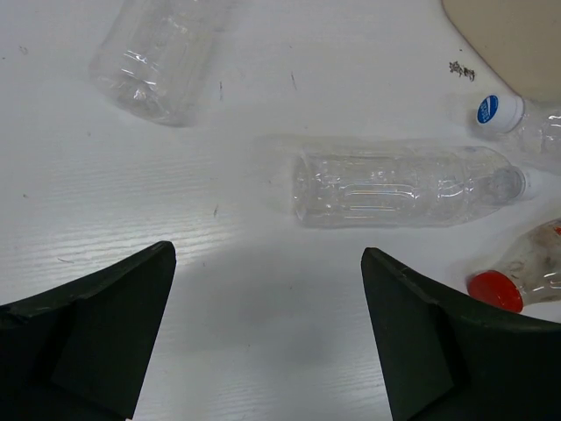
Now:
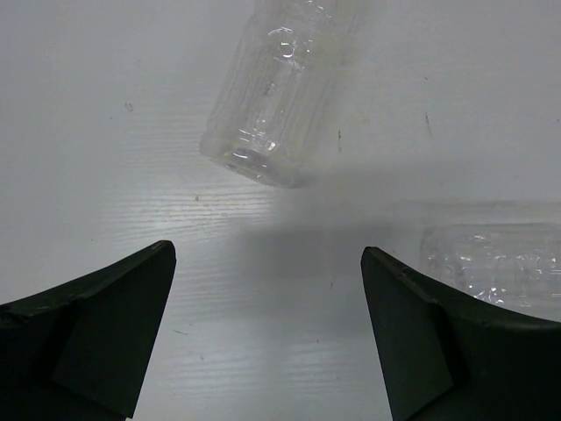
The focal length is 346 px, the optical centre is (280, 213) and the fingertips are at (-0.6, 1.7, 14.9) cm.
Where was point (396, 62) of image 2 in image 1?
[266, 33]
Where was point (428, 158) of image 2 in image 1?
[294, 104]
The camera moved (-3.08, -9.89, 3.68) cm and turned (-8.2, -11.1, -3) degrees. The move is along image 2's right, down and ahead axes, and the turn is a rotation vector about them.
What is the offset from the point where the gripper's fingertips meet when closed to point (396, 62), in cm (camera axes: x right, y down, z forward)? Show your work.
Match in image 1: (266, 33)
Lens distortion: small
Without the rotation = (266, 33) rotated by (8.2, 11.1, 3) degrees = (347, -38)
Parallax in y = -38 − 62 = -100 px
Pixels from centre = -38 − 213 = -251 px
Depth = (focal length × move down − pixels from centre × move ahead) / parallax = (346 × (-9.89) − (-251) × 3.68) / (-100) = (-3421.94 − (-923.68)) / (-100) = -2498.26 / (-100) = 25.0 cm
Right of the camera = (x − centre x) × depth / focal length = (396 − 280) × 25.0 / 346 = 8.4 cm
Down from the camera = (y − centre y) × depth / focal length = (62 − 213) × 25.0 / 346 = -10.9 cm
From the fingertips = (right, down, depth) − fingertips = (8.4, -10.9, 25.0) − (-0.6, 1.7, 14.9) = (9.0, -12.6, 10.1) cm
Between the fingers? no
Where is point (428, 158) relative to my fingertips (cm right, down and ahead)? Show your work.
Match in image 1: (294, 104)
Lens distortion: small
Without the rotation = (294, 104) rotated by (8.2, 11.1, 3) degrees = (373, 45)
Parallax in y = 45 − 158 = -113 px
Pixels from centre = 45 − 213 = -168 px
Depth = (focal length × move down − pixels from centre × move ahead) / parallax = (346 × (-9.89) − (-168) × 3.68) / (-113) = (-3421.94 − (-618.24)) / (-113) = -2803.7 / (-113) = 24.8 cm
Right of the camera = (x − centre x) × depth / focal length = (428 − 280) × 24.8 / 346 = 10.6 cm
Down from the camera = (y − centre y) × depth / focal length = (158 − 213) × 24.8 / 346 = -3.9 cm
From the fingertips = (right, down, depth) − fingertips = (10.6, -3.9, 24.8) − (-0.6, 1.7, 14.9) = (11.2, -5.6, 9.9) cm
Between the fingers? no
